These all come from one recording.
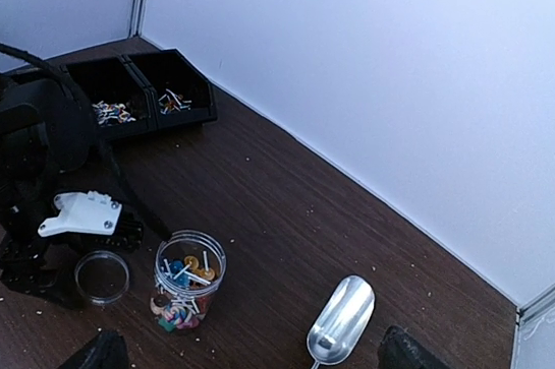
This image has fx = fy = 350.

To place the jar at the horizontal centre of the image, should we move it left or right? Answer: right
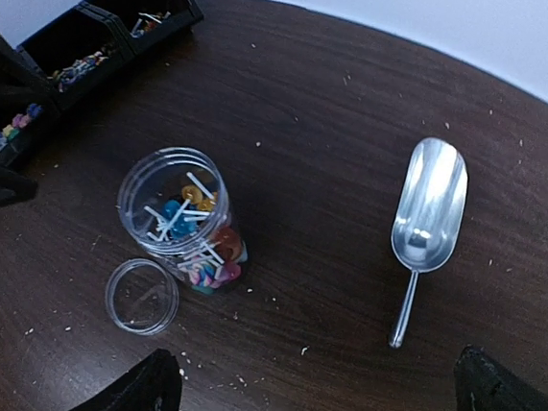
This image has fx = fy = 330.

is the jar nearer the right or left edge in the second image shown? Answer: left
